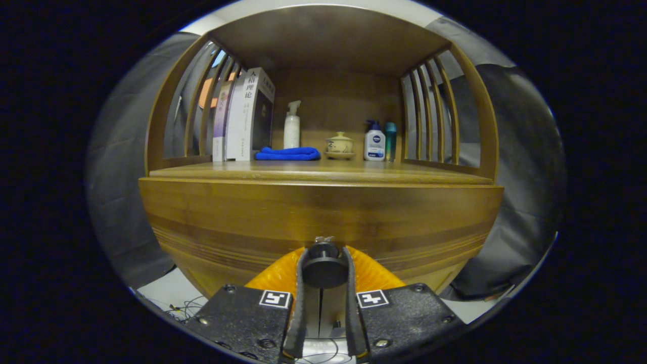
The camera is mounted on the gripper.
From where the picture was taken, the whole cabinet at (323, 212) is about 5.4 in away.
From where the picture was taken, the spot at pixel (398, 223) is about 5.6 in away.
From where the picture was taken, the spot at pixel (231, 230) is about 5.4 in away.
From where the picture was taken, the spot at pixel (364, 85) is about 16.9 in away.
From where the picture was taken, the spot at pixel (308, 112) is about 17.5 in away.
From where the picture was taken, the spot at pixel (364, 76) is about 16.5 in away.
